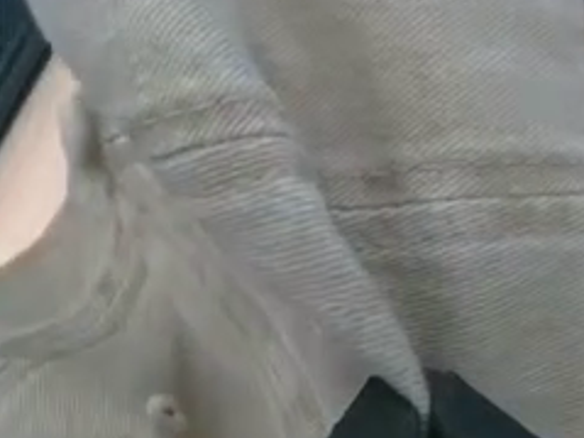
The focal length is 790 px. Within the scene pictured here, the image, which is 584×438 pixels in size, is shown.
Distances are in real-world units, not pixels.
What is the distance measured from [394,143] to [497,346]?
39 mm

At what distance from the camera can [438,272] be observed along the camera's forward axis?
128mm

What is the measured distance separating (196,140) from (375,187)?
3.7cm

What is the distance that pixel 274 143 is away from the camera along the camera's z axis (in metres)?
0.111

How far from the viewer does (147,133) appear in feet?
0.365

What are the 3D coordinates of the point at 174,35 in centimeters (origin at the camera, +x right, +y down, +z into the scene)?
(-1.6, -2.5, 11.2)

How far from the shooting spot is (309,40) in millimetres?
144

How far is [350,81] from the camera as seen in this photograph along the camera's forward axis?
0.141 metres

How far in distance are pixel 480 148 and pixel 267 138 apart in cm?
4.4

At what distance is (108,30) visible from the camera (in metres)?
0.113

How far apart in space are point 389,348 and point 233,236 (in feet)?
0.088

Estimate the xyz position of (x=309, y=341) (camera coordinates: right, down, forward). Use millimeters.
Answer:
(3, 17, 111)

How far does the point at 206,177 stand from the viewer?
11.0 centimetres

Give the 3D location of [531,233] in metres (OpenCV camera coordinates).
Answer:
(0.041, 0.003, 0.133)

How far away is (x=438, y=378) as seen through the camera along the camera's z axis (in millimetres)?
101

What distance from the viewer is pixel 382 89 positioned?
140mm

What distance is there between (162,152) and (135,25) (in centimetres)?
1.8
